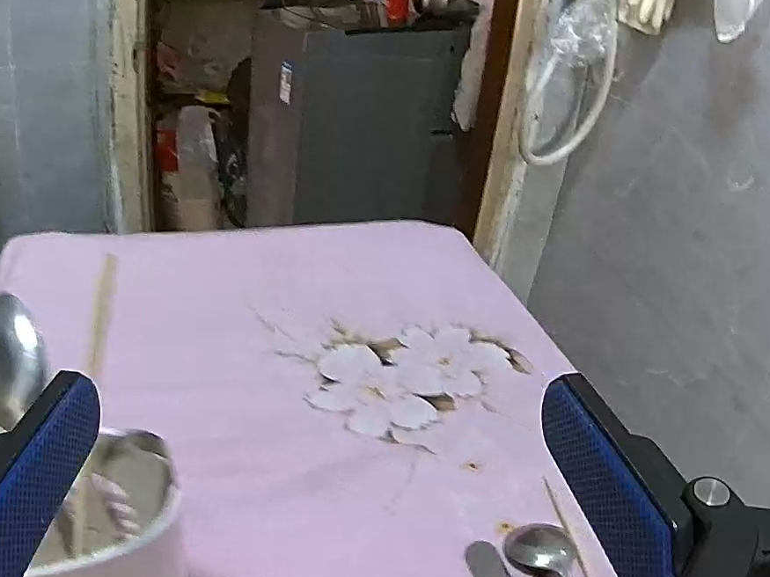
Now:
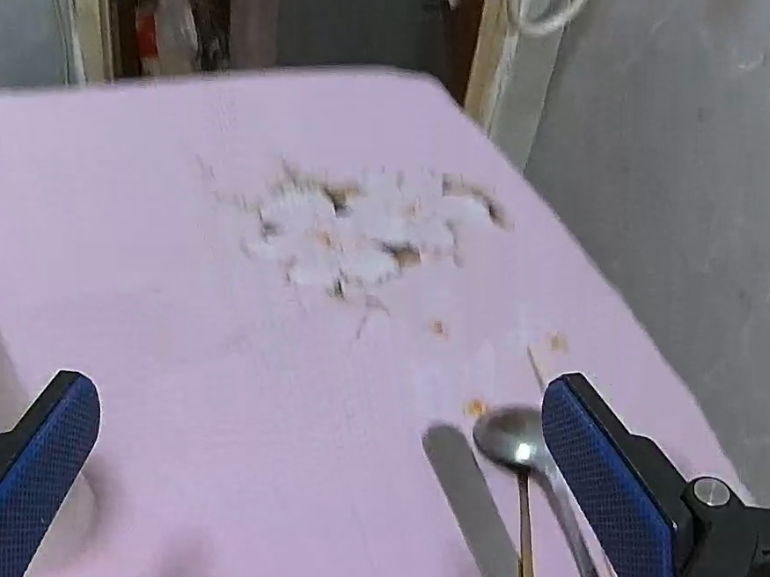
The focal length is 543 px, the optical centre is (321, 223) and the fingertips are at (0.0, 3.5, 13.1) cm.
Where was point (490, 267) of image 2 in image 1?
[513, 408]
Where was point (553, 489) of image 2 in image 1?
out of view
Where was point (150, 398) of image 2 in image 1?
[230, 528]
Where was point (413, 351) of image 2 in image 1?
[453, 484]
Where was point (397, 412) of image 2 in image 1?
[443, 535]
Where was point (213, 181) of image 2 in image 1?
[273, 337]
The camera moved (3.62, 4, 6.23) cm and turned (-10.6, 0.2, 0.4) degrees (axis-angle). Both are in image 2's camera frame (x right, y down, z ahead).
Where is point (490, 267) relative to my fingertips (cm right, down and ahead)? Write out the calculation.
In image 1: (513, 408)
Lens distortion: too large to triangulate
Estimated depth ~ 32.9 cm
Right of the camera ~ 10.6 cm
Down from the camera ~ 2.8 cm
Offset = (right, down, depth) - fingertips = (10.6, 2.8, 32.9) - (0.0, 3.5, 13.1) = (10.6, -0.7, 19.8) cm
Between the fingers? no
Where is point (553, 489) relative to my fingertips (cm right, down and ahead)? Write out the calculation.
In image 1: out of view, so can't triangulate
Estimated depth ~ 20.8 cm
Right of the camera ~ 10.5 cm
Down from the camera ~ 12.0 cm
Offset = (right, down, depth) - fingertips = (10.5, 12.0, 20.8) - (0.0, 3.5, 13.1) = (10.5, 8.5, 7.7) cm
Between the fingers? no
